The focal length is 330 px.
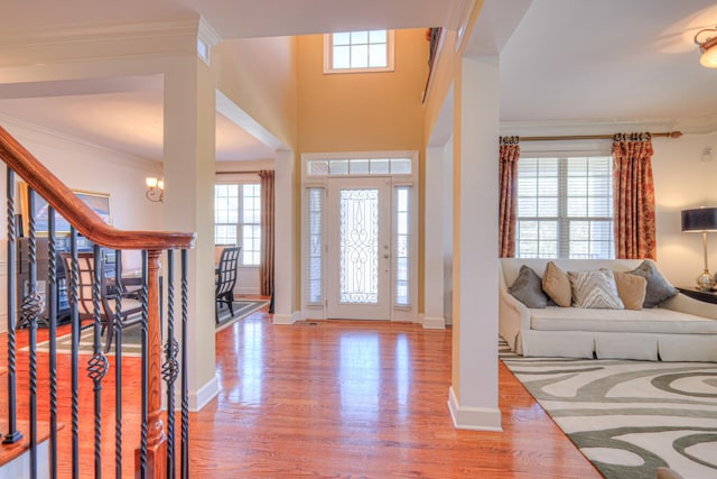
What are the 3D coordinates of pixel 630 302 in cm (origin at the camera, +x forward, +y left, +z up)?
(355, -289, -67)

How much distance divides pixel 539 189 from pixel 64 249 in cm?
661

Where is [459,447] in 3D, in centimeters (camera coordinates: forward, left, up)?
(192, -58, -119)

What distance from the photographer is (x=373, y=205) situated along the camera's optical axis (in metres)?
4.70

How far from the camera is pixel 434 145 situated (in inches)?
171

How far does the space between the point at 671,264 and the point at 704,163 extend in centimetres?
134

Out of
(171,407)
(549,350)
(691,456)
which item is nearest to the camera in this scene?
(171,407)

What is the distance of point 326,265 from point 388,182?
4.77 feet

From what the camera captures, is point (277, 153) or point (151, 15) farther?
point (277, 153)

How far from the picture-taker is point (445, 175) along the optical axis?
4.51m

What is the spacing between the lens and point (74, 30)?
2.41 m

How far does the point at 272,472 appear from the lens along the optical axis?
67.5 inches

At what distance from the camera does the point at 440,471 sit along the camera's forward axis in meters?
1.72

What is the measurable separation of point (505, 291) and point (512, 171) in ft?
5.55

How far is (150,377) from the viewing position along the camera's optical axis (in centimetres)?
120

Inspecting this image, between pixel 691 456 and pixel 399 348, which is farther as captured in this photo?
pixel 399 348

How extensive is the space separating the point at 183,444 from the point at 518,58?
147 inches

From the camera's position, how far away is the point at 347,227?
4.75 metres

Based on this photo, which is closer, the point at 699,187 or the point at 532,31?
the point at 532,31

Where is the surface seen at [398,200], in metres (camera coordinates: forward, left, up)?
(4.66, -0.55, 0.55)

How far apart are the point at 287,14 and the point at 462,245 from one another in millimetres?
1966

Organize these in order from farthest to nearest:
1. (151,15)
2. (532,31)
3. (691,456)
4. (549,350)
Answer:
(549,350)
(532,31)
(151,15)
(691,456)

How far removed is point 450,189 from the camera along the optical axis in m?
4.58
